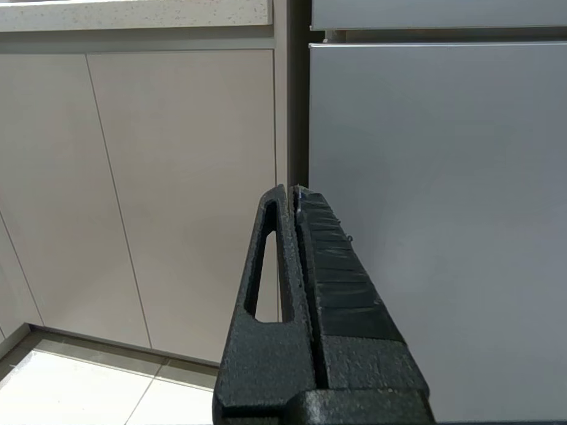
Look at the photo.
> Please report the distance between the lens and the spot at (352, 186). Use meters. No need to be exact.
0.54 m
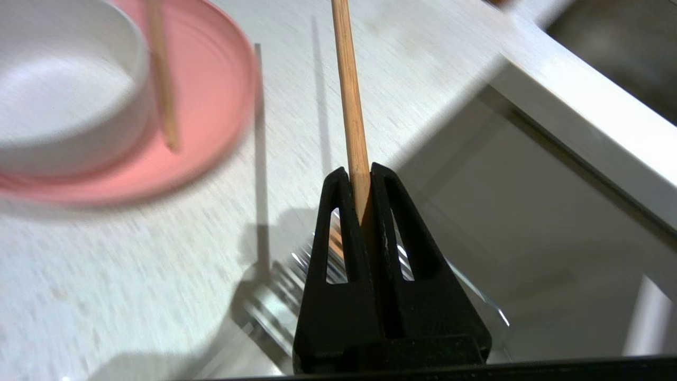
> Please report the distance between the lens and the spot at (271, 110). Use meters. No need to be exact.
0.27 m
